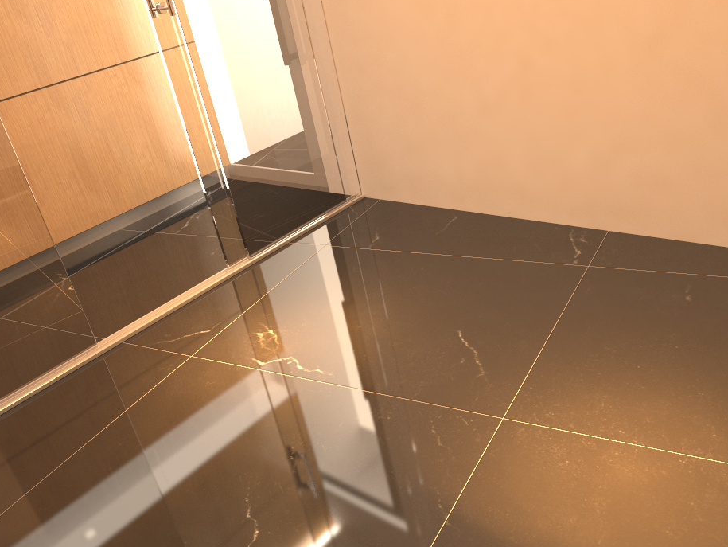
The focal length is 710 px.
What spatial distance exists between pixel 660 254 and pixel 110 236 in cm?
313

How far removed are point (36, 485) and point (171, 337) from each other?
0.87 m

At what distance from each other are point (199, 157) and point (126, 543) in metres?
1.81

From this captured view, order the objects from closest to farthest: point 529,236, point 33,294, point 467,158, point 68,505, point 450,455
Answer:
point 450,455 → point 68,505 → point 33,294 → point 529,236 → point 467,158

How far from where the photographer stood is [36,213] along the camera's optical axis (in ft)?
9.09

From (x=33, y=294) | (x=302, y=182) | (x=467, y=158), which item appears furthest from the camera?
(x=302, y=182)

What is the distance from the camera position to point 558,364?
2357mm

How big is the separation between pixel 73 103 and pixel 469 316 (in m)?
2.67

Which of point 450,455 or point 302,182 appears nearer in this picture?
point 450,455

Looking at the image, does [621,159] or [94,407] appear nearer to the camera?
[94,407]

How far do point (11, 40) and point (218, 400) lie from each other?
7.98ft

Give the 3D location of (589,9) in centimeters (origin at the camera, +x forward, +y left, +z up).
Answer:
(274, -89, 103)

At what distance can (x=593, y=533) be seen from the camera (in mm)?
1734

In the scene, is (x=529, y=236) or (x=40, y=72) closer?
(x=529, y=236)

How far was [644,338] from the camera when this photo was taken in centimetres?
239

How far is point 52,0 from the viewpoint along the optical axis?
12.6 feet

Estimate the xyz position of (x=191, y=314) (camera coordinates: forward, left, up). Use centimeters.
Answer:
(321, 78, -18)

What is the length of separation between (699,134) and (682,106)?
13 cm

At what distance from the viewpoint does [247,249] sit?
3539mm

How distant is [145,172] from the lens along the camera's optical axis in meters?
4.43

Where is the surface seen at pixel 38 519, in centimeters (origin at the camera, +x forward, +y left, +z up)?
(218, 99, -75)

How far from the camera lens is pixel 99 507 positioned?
218 cm

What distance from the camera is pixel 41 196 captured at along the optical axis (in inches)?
157
